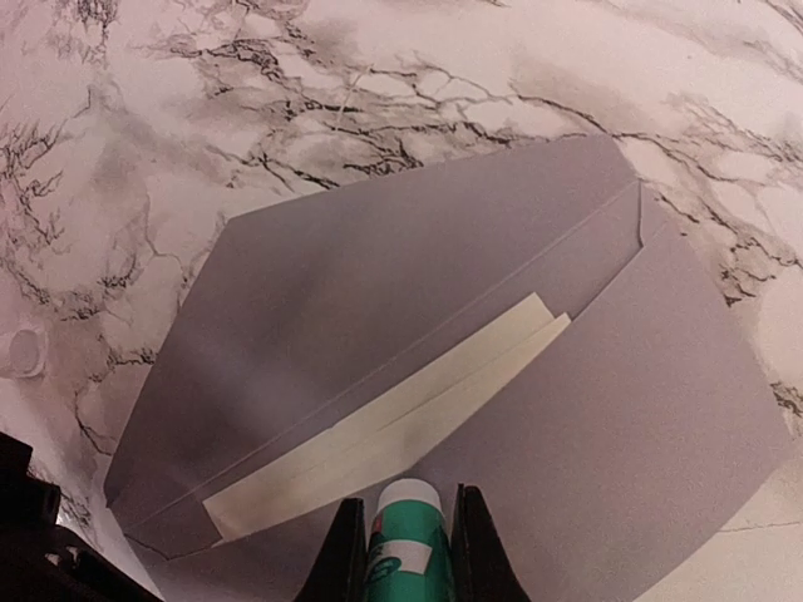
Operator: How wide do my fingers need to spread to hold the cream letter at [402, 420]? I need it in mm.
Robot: 22 mm
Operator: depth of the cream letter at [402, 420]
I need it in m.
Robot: 0.120 m
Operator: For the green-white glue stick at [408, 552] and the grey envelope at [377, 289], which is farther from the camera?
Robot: the grey envelope
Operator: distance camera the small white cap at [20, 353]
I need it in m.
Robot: 0.145 m
